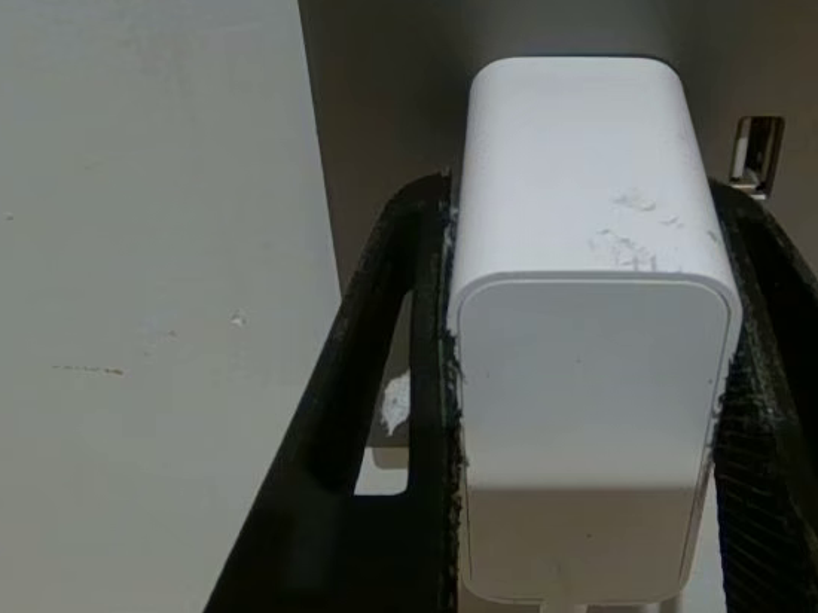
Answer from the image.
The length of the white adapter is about 7 cm.
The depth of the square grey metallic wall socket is 13 cm.
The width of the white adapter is 3 cm.
